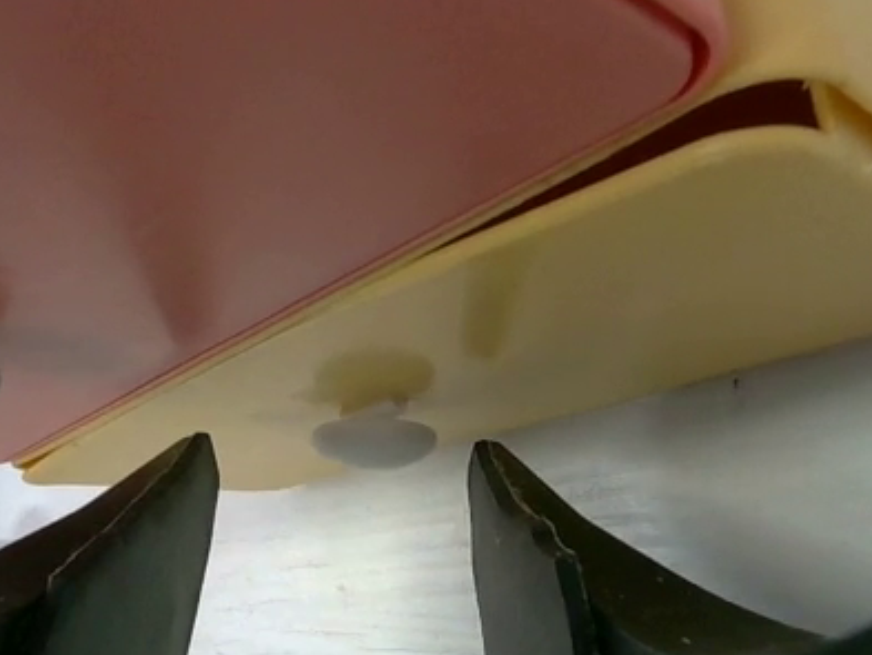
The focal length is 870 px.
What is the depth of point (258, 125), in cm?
6.5
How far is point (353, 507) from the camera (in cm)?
21.8
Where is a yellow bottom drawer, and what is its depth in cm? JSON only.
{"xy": [733, 243], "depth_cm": 8.6}
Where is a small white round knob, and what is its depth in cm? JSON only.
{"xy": [373, 436], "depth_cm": 14.7}
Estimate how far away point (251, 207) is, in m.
0.078
